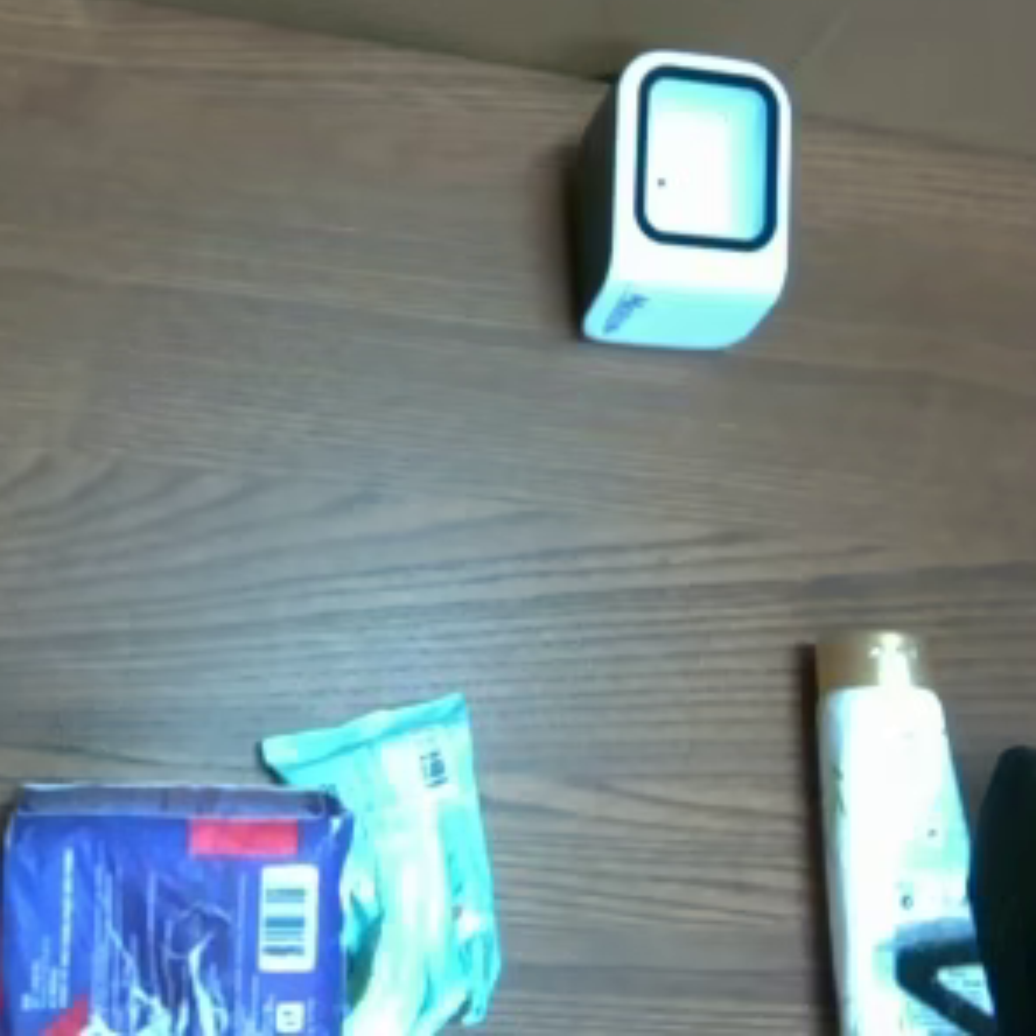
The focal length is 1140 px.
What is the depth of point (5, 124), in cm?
55.2
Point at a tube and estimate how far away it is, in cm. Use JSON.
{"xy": [894, 820], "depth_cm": 47.3}
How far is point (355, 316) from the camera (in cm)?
55.1
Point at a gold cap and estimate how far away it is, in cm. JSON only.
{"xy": [862, 656], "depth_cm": 51.1}
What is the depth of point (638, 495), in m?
0.546
